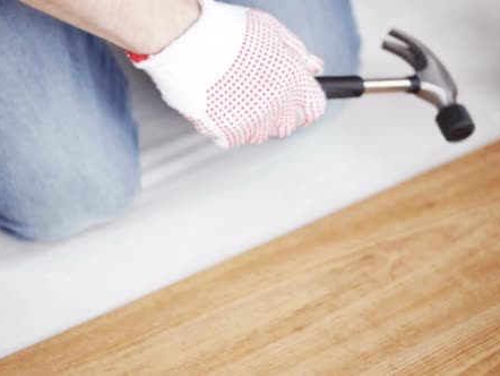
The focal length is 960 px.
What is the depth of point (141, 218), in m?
0.958
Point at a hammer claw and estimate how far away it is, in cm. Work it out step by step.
Location: (413, 49)
Endpoints: (393, 28), (425, 67)
Apparent size = √((425 − 393)² + (67 − 28)²) = 50 px
True size ≈ 5.3 cm
Depth = focal length × true size / apparent size = 960 × 5.3 / 50 = 101.8 cm
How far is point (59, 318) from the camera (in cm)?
88.9
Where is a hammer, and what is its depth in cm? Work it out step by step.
Location: (415, 84)
Endpoints: (318, 77), (472, 119)
Apparent size = √((472 − 318)² + (119 − 77)²) = 160 px
True size ≈ 16.3 cm
Depth = focal length × true size / apparent size = 960 × 16.3 / 160 = 97.8 cm
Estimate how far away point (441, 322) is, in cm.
90.4
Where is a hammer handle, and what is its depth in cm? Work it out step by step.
Location: (365, 86)
Endpoints: (320, 85), (419, 85)
Apparent size = 419 − 320 = 99 px
True size ≈ 9.7 cm
Depth = focal length × true size / apparent size = 960 × 9.7 / 99 = 94.1 cm
